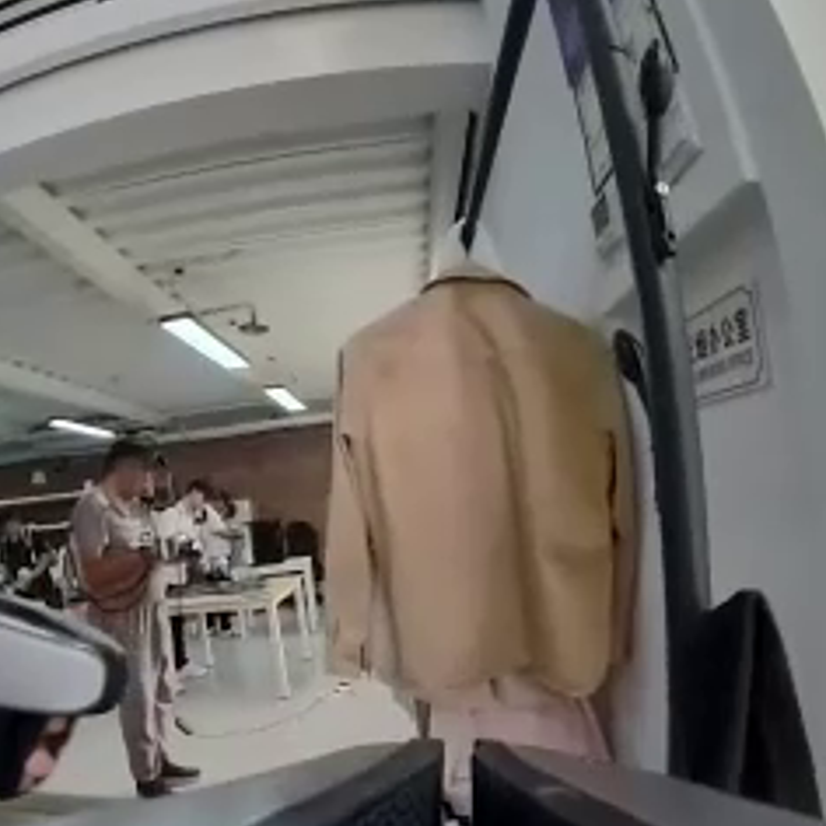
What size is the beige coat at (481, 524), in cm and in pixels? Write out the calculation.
Real size ≈ 73.5 cm
Endpoints: (481, 271), (481, 684)
Apparent size = 684 − 271 = 413 px
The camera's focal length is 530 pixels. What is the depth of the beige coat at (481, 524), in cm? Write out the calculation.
Distance = focal length × real size / apparent size = 530 × 73.5 / 413 = 94.3 cm
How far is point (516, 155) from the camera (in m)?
1.300
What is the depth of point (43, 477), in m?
5.267
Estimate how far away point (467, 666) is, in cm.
86.6
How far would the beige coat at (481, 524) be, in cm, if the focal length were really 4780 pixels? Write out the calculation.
Distance = focal length × real size / apparent size = 4780 × 73.5 / 413 = 850.7 cm
